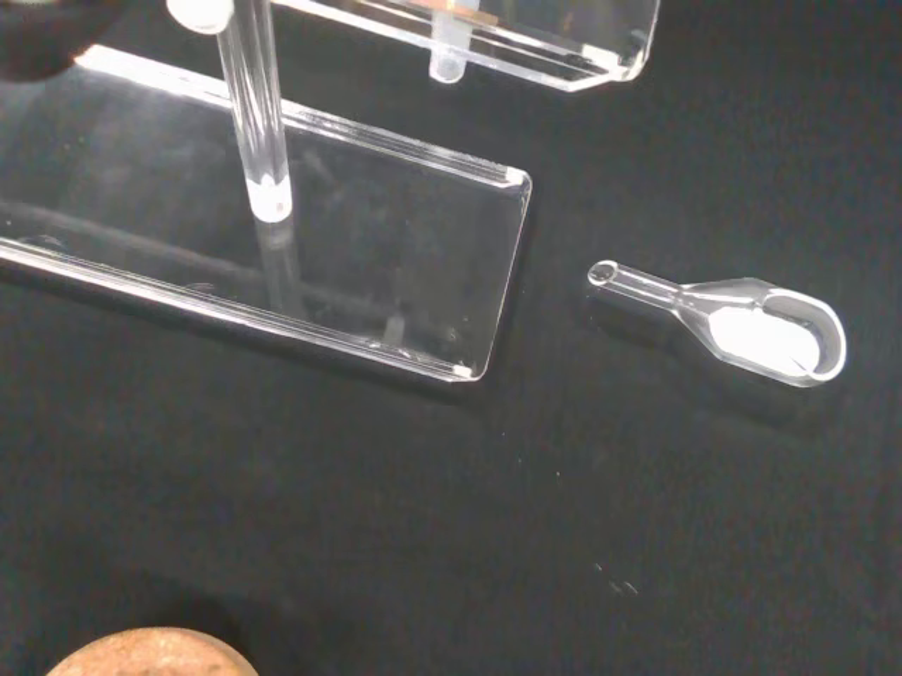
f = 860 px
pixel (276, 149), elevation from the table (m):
0.051
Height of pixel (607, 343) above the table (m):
0.000
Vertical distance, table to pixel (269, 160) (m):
0.046
